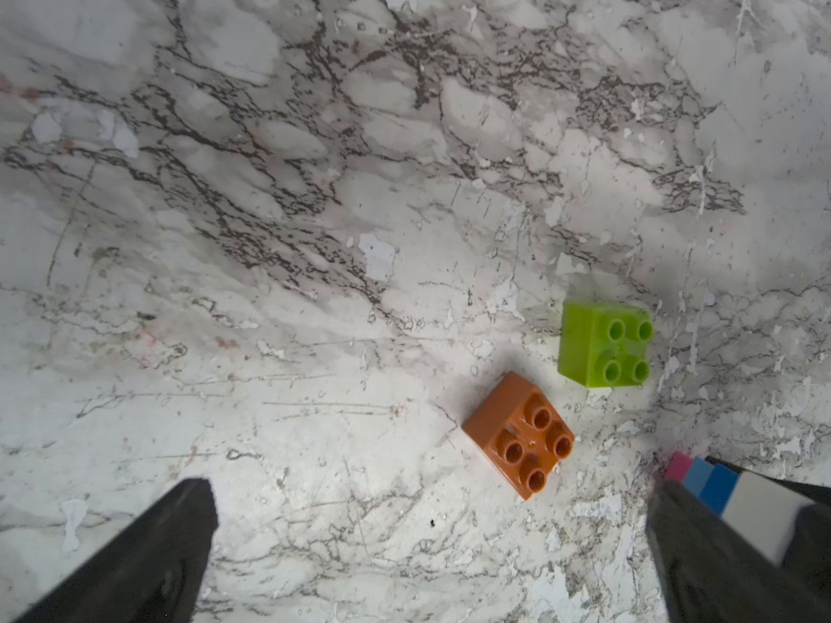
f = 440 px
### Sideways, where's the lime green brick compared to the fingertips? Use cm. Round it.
8 cm right

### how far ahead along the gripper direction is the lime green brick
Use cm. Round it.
Approx. 9 cm

